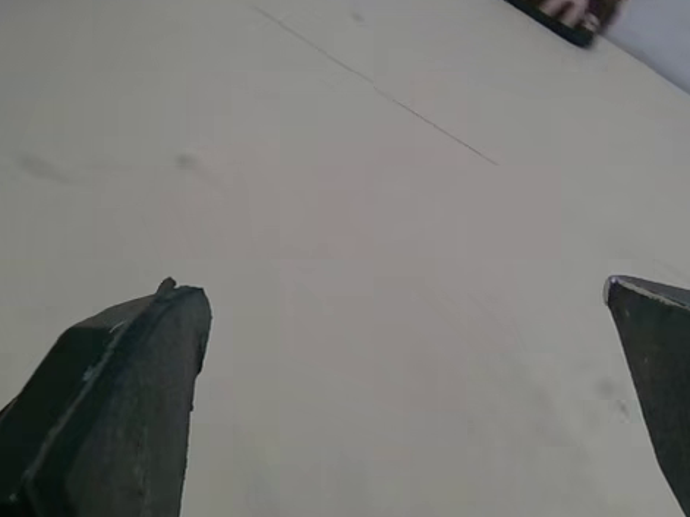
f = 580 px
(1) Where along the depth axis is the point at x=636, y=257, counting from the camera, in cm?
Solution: Approximately 32.7 cm.
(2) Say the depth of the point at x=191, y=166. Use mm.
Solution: Approximately 231 mm.
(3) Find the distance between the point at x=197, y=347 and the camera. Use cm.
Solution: Approximately 10.1 cm.
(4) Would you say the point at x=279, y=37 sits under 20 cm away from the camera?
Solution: No.
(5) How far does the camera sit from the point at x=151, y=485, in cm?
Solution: Approximately 7.4 cm.
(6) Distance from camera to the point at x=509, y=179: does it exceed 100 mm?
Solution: Yes.
